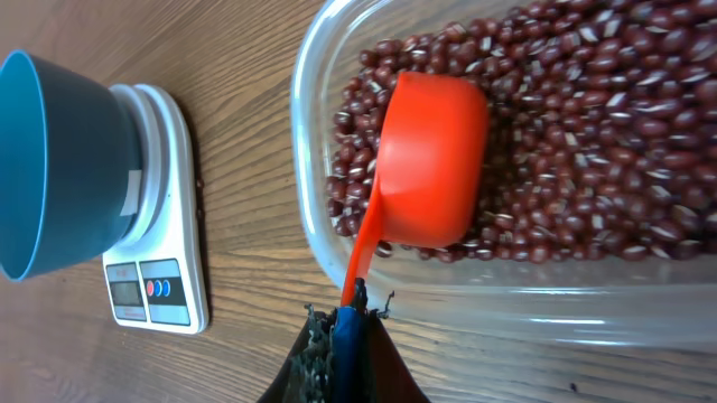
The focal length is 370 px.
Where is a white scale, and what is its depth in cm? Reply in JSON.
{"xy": [152, 261], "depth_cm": 30.7}
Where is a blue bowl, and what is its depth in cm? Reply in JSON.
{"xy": [71, 152], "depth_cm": 22.6}
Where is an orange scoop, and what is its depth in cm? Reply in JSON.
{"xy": [434, 133], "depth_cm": 10.9}
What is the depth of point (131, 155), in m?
0.264
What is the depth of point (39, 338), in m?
0.555
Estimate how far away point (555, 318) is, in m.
0.151
